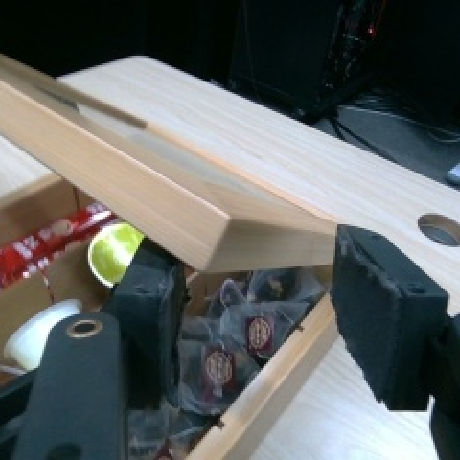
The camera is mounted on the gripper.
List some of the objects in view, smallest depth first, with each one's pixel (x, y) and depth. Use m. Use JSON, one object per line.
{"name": "clear plastic packet", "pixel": [215, 368], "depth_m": 0.214}
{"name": "clear plastic packet", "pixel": [186, 430], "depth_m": 0.227}
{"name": "clear plastic packet", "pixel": [261, 328], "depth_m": 0.234}
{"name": "white cup", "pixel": [25, 345], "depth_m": 0.235}
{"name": "lime green round container", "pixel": [112, 250], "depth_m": 0.264}
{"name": "clear plastic packet", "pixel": [230, 292], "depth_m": 0.269}
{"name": "clear plastic packet", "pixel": [296, 282], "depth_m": 0.272}

